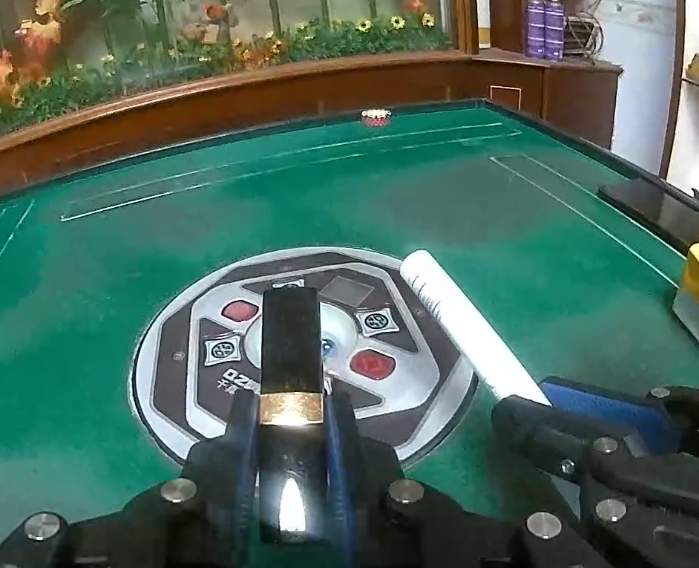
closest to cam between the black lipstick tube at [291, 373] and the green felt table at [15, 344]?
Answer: The black lipstick tube, I think.
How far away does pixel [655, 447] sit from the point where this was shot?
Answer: It's roughly 11 cm from the lens.
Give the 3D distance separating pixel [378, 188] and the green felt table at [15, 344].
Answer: Roughly 33 cm in a straight line.
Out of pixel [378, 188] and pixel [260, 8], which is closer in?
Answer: That would be pixel [378, 188].
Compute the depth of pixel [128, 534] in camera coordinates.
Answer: Looks like 6 cm.
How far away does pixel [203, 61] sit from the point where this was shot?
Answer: Close to 109 cm.
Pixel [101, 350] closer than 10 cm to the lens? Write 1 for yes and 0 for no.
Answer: 0
